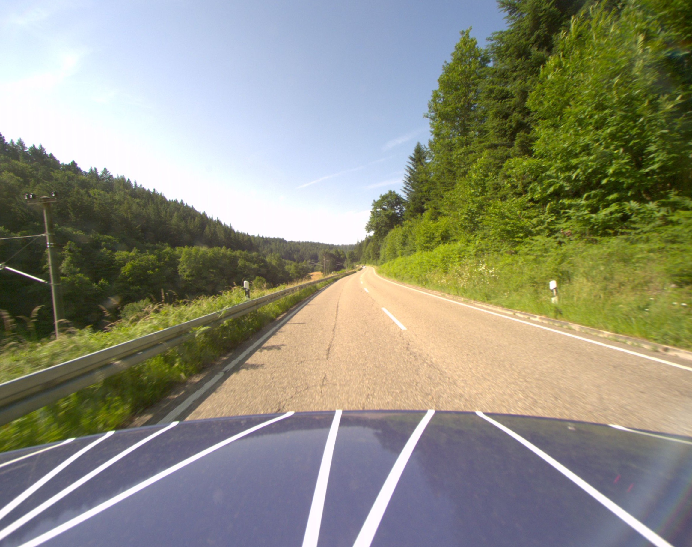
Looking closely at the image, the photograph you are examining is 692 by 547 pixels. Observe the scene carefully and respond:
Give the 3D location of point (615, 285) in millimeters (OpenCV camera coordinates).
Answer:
(6569, 294, 6860)

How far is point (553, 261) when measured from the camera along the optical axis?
9.17 metres

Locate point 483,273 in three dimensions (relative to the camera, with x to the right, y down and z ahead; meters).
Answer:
(6.60, 0.00, 13.38)

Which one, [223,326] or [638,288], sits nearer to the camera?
[223,326]

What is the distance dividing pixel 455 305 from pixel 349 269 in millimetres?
67971

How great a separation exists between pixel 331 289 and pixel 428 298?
33.7 feet

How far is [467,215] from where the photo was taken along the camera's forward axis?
19.3 meters

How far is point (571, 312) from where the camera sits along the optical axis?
7168 mm

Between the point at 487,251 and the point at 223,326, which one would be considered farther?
the point at 487,251

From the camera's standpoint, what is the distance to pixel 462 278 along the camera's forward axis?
16017 millimetres

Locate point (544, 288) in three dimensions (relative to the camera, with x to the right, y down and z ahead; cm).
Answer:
(648, 48, 913)

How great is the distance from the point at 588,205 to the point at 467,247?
926 cm

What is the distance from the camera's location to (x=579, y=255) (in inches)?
371

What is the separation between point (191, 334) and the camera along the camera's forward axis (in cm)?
461

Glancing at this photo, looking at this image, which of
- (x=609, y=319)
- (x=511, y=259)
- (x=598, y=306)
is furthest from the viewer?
(x=511, y=259)

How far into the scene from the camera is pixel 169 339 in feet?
13.3

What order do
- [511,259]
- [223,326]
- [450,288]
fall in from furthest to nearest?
[450,288] → [511,259] → [223,326]

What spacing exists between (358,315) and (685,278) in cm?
780

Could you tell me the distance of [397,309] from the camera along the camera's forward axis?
1107cm

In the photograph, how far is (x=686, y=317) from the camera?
16.5 feet

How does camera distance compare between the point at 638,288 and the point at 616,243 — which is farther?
the point at 616,243

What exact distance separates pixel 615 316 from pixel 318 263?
61.4 meters

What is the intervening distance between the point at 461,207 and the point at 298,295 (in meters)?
15.6
